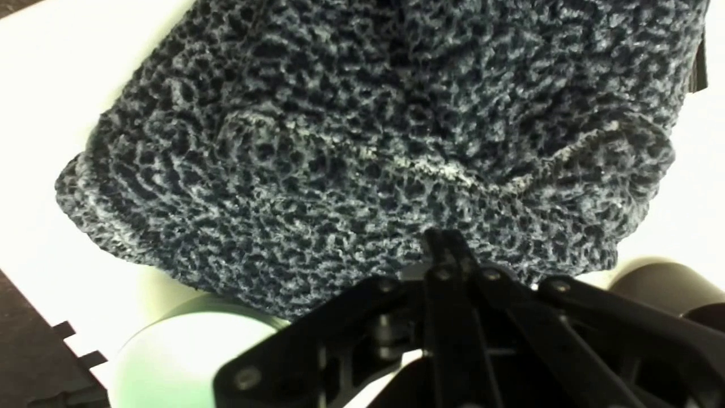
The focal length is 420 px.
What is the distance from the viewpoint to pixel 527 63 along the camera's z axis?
0.211 meters

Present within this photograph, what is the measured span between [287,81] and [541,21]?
131 mm

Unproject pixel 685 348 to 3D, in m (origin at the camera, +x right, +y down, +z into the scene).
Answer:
(0.072, 0.032, 0.094)

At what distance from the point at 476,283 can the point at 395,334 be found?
28 millimetres

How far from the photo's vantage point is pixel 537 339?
9.1cm

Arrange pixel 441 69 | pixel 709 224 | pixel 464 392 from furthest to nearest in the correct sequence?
pixel 709 224, pixel 441 69, pixel 464 392

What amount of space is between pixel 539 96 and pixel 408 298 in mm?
150

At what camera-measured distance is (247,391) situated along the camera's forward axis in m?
0.083

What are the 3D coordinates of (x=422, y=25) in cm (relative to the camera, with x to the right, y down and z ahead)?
(2.8, -8.7, 20.1)

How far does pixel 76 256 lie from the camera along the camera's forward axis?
378mm

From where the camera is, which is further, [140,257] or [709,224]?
[709,224]

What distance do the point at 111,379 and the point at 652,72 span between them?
44.1 centimetres

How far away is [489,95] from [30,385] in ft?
5.837

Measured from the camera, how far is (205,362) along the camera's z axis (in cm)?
36.5

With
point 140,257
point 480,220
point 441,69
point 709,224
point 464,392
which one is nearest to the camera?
point 464,392

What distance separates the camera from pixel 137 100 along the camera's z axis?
280mm

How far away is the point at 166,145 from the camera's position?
269 millimetres

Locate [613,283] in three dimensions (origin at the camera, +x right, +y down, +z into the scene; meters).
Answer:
(0.251, 0.079, 0.421)

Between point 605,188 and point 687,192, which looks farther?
point 687,192

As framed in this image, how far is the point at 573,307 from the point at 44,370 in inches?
68.53

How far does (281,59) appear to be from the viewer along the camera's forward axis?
0.210 m

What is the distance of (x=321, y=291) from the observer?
1.009ft

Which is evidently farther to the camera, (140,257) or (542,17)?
(140,257)
